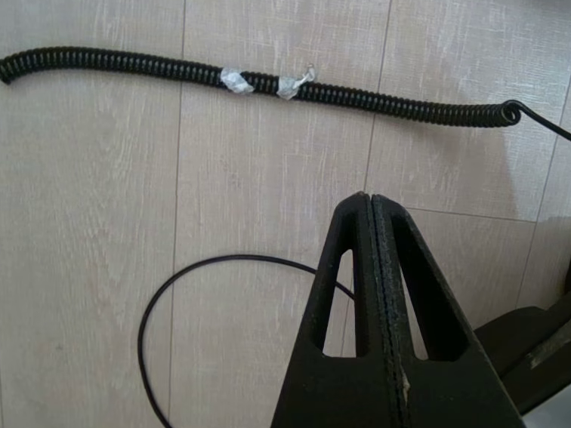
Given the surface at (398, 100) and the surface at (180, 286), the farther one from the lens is the surface at (180, 286).
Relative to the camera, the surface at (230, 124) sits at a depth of 0.54 metres.
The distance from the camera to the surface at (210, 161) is 0.55 metres.
